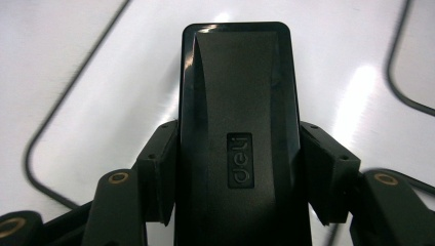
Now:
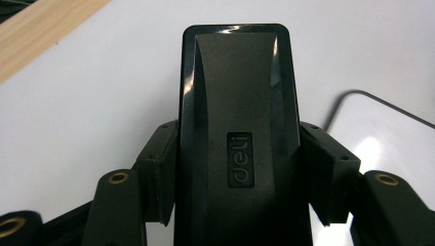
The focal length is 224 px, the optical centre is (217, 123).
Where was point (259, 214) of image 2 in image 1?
on the gripper
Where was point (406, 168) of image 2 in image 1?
out of view
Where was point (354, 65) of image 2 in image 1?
out of view
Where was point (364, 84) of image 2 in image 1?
out of view
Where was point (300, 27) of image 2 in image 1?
out of view
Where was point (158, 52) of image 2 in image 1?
out of view
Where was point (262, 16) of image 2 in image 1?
out of view
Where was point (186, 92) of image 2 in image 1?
moved
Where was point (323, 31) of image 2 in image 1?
out of view
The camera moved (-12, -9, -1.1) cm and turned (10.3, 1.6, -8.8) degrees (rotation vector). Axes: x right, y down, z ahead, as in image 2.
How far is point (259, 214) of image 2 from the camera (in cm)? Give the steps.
Same point in image 1: it moves with the camera, so can't triangulate
Depth: about 7.0 cm
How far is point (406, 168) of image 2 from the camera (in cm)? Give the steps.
Same point in image 1: out of view, so can't triangulate
Depth: about 16.6 cm
